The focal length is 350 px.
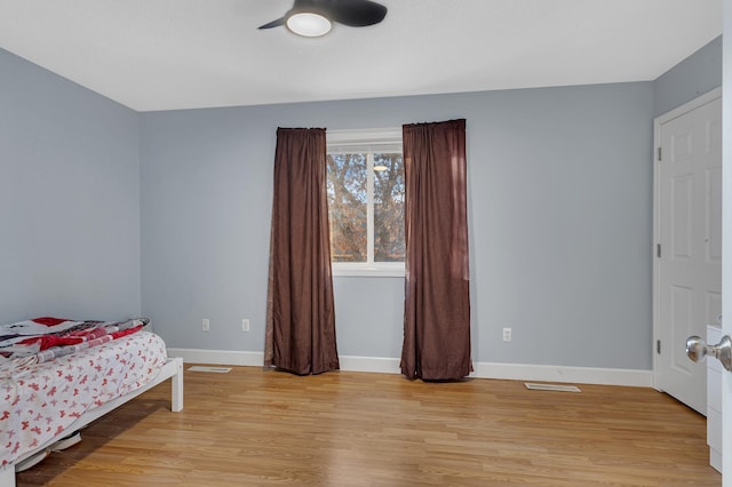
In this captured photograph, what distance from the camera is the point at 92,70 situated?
107 inches

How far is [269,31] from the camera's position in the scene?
224cm

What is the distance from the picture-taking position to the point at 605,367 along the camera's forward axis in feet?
9.71

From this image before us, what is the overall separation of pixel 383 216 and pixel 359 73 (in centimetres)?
127

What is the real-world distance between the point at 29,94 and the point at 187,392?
8.33 ft

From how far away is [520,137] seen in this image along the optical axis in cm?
307

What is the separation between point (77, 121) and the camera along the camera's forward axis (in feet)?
9.61

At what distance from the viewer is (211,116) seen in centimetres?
348

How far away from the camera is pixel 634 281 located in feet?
9.61

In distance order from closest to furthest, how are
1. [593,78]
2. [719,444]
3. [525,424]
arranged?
1. [719,444]
2. [525,424]
3. [593,78]

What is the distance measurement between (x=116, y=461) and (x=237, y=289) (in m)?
1.70

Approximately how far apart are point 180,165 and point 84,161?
30.1 inches

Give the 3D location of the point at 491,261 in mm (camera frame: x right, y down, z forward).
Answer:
(1117, 158, 3100)

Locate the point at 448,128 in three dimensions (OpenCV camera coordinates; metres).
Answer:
(0.74, -1.02, 3.08)

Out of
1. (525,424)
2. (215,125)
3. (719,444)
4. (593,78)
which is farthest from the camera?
(215,125)

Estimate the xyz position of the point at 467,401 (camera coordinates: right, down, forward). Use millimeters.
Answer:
(771, 1207, 2646)

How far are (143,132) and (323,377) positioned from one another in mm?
3056

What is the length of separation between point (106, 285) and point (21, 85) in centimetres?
168

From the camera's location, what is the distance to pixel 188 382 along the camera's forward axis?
3021 millimetres

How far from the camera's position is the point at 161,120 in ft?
11.6

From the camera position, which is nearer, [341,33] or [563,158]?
[341,33]

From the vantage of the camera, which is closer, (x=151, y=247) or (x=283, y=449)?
(x=283, y=449)

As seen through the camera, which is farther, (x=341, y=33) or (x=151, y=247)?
(x=151, y=247)
